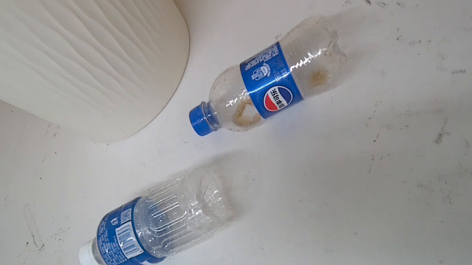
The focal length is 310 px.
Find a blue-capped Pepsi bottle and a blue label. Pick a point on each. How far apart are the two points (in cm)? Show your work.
Blue-capped Pepsi bottle: pixel (293, 70), depth ≈ 26.6 cm
Blue label: pixel (125, 257), depth ≈ 28.6 cm
Gap in the image plane ≈ 21.8 cm
Depth gap = 28.6 - 26.6 = 2.0 cm
Total distance = sqrt(gap in the image plane^2 + depth gap^2) = sqrt(21.8^2 + 2.0^2) = 21.9 cm
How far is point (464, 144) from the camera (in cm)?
23.9
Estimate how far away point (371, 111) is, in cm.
27.9
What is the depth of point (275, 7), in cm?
36.8
